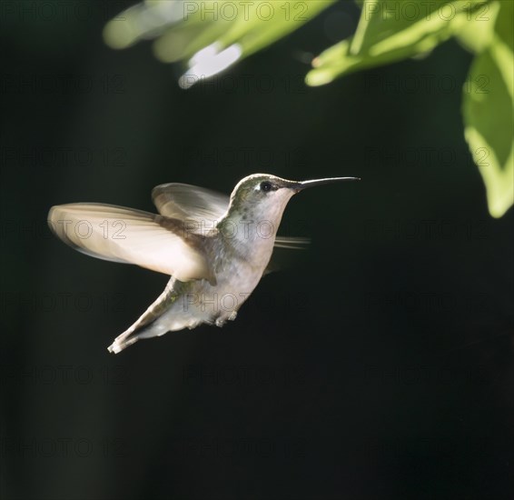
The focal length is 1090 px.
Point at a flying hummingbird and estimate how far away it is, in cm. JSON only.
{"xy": [190, 247], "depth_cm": 31.0}
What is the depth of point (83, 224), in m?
0.276
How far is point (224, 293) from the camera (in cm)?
30.9
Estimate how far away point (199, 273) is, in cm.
31.0
